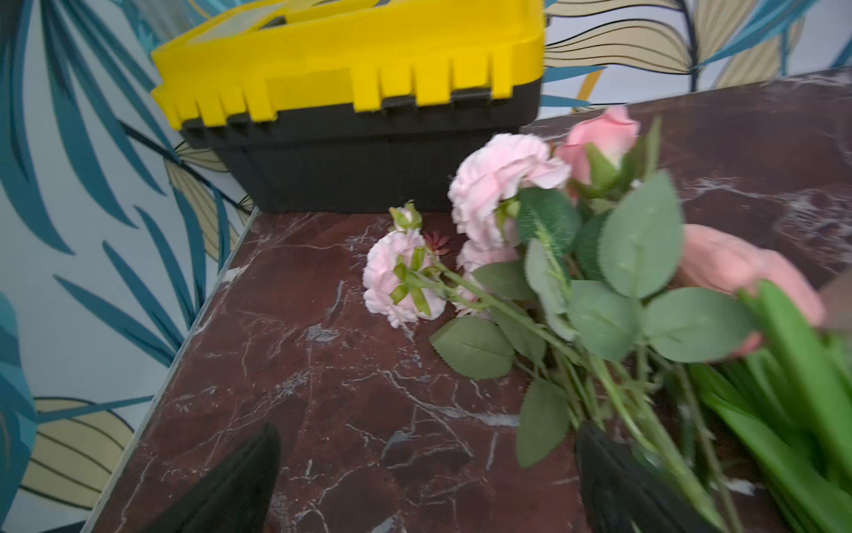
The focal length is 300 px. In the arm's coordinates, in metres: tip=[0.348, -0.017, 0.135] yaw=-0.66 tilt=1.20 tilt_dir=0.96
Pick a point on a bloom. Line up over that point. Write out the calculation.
Bloom: at (610, 132)
Going straight down, the gripper lands at: (453, 491)
Error right in the image ≈ 0.133 m
Error up in the image ≈ 0.183 m
Image right, in the arm's axes = (cos(yaw), sin(yaw)) = (cos(-0.66), sin(-0.66)) = (0.790, -0.613)
Image up, in the arm's axes = (-sin(yaw), cos(yaw)) = (0.613, 0.790)
Move = error right * image right + error up * image up = 0.133 * (0.790, -0.613) + 0.183 * (0.613, 0.790) = (0.217, 0.063) m
New position = tip + move = (0.348, -0.017) + (0.217, 0.063) = (0.565, 0.046) m
Distance to move = sqrt(0.217^2 + 0.063^2) = 0.226 m
Lined up before the move (within 0.02 m)? 0.226 >= 0.02, so no
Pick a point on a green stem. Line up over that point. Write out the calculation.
Green stem: at (717, 472)
Going straight down, the gripper lands at: (453, 491)
Error right in the image ≈ 0.139 m
Error up in the image ≈ 0.002 m
Image right, in the arm's axes = (cos(yaw), sin(yaw)) = (cos(-0.66), sin(-0.66)) = (0.790, -0.613)
Image up, in the arm's axes = (-sin(yaw), cos(yaw)) = (0.613, 0.790)
Move = error right * image right + error up * image up = 0.139 * (0.790, -0.613) + 0.002 * (0.613, 0.790) = (0.111, -0.084) m
New position = tip + move = (0.348, -0.017) + (0.111, -0.084) = (0.459, -0.101) m
Distance to move = sqrt(0.111^2 + (-0.084)^2) = 0.139 m
Lined up before the move (within 0.02 m)? 0.139 >= 0.02, so no
